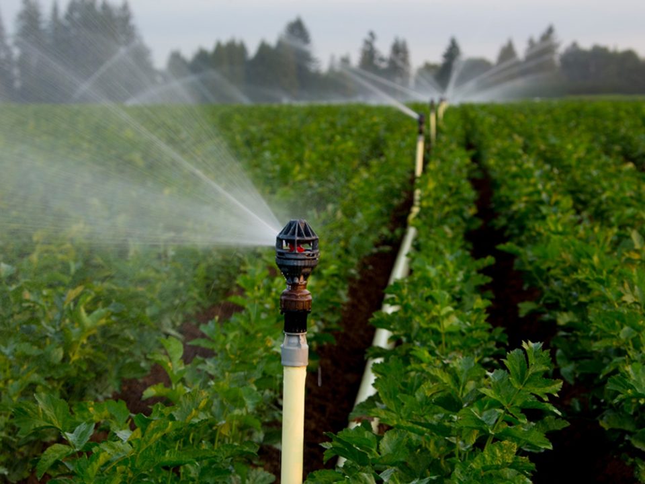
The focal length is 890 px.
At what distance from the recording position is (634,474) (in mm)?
3242

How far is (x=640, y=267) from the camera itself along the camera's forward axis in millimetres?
4543

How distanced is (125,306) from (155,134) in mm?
14592

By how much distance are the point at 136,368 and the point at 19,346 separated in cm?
57

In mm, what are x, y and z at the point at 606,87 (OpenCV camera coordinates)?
(21352, -11598, 67312)

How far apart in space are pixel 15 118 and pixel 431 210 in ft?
54.3

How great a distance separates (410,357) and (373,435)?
116 cm

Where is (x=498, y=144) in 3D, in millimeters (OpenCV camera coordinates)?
(2556, -1417, 12969)

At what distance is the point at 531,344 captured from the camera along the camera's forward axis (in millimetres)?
2334

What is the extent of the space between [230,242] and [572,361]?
1.66 metres

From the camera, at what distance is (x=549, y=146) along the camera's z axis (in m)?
13.0

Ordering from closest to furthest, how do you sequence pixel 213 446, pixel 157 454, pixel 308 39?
pixel 157 454 < pixel 213 446 < pixel 308 39

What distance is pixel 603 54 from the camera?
69.3 m

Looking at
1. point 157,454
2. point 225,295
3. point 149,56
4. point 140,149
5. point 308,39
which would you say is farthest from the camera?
point 308,39

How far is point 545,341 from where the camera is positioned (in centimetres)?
537

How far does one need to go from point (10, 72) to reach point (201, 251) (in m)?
3.80

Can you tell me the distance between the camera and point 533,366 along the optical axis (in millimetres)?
2293

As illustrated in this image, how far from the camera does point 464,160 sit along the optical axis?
33.9 feet

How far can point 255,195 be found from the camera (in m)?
5.76

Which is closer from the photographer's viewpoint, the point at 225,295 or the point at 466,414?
the point at 466,414

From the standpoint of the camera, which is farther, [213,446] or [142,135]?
[142,135]

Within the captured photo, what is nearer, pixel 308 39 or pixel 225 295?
pixel 225 295

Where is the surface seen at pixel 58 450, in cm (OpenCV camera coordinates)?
(-71, 56, 239)
